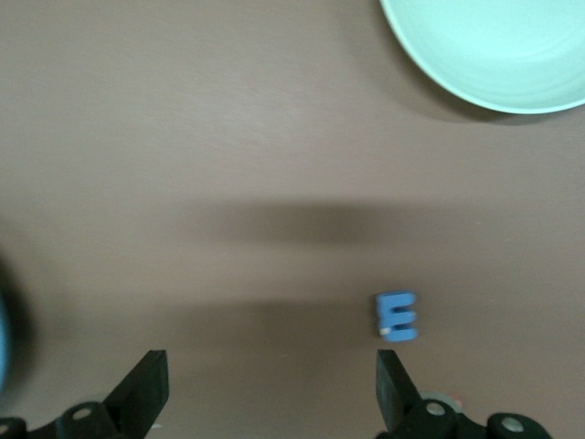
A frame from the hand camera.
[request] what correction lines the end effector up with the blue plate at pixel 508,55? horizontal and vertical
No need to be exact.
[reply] 15 centimetres to the right, then 17 centimetres up
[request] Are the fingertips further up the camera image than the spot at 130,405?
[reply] yes
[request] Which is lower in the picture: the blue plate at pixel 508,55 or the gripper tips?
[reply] the gripper tips
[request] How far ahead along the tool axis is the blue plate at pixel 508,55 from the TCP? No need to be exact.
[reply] 8 centimetres
